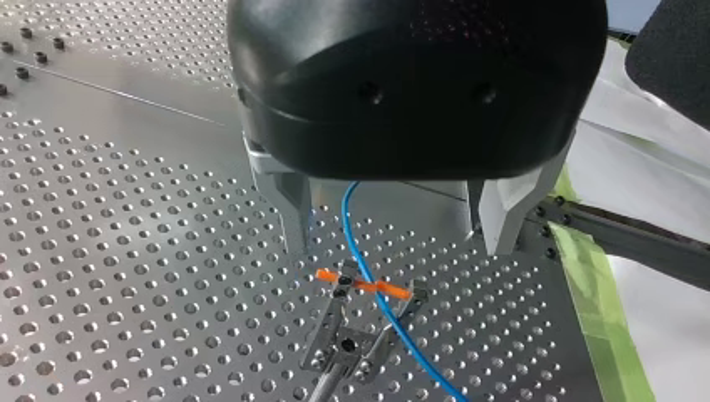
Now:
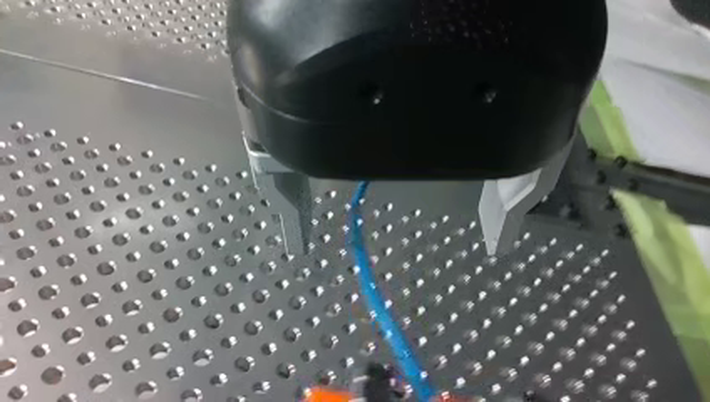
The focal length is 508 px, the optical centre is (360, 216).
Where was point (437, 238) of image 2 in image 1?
[404, 247]
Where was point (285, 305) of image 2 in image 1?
[284, 286]
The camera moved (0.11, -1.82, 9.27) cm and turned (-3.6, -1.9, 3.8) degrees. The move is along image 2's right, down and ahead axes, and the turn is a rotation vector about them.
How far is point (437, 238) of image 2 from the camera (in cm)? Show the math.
Match in image 1: (404, 247)
Lens distortion: small
Without the rotation = (404, 247) rotated by (3.6, 1.9, -3.8) degrees = (422, 212)
Disparity in y = 212 - 238 = -26 px
Pixels from centre = 212 - 216 = -4 px
Depth = (focal length * move down - pixels from centre * move ahead) / disparity = (508 * (-1.82) - (-4) * 9.27) / (-26) = (-924.56 - (-37.08)) / (-26) = -887.48 / (-26) = 34.1 cm
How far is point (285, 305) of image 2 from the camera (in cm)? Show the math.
Match in image 1: (284, 286)
Lens distortion: small
Without the rotation = (284, 286) rotated by (3.6, 1.9, -3.8) degrees = (305, 258)
Disparity in y = 258 - 305 = -47 px
Pixels from centre = 258 - 216 = 42 px
Depth = (focal length * move down - pixels from centre * move ahead) / disparity = (508 * (-1.82) - 42 * 9.27) / (-47) = (-924.56 - 389.34) / (-47) = -1313.9 / (-47) = 28.0 cm
